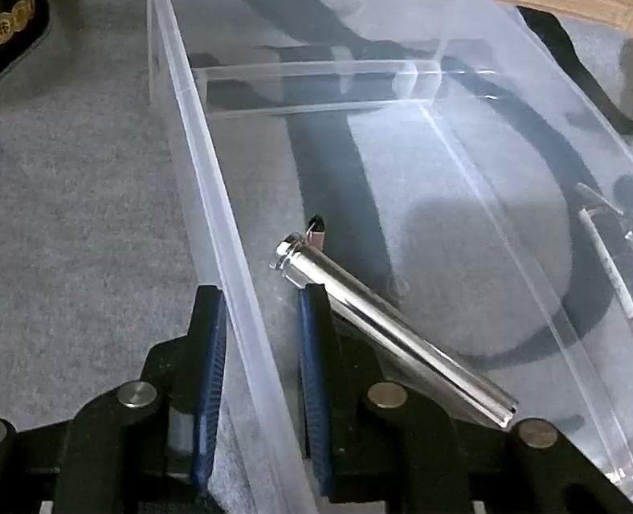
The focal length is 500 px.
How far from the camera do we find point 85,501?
56 mm

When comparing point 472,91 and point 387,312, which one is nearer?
point 387,312

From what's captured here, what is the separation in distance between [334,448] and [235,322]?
3.6cm

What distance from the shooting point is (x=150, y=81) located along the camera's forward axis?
21.3 centimetres

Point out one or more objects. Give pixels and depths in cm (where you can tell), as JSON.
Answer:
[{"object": "silver metal tube", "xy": [392, 331], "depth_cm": 16.7}, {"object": "grey mat", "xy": [71, 220], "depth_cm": 17.8}, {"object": "clear plastic bin", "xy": [425, 172]}]

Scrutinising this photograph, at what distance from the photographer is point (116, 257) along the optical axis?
17.6 centimetres

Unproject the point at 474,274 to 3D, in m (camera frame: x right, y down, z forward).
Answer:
(0.068, 0.009, 0.208)

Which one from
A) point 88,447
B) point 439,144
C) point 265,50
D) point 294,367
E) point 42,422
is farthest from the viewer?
point 439,144

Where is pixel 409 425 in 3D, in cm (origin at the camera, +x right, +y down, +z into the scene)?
(1.5, 2.7, 7.6)

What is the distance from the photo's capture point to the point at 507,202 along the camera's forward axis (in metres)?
0.227

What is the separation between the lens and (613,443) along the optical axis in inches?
6.97

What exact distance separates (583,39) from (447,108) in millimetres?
225

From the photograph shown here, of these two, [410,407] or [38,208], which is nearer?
[410,407]

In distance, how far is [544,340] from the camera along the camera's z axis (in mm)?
196

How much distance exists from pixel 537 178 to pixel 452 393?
0.343ft

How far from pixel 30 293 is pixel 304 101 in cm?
16.0

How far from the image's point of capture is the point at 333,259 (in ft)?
0.642

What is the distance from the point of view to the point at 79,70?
0.214 m
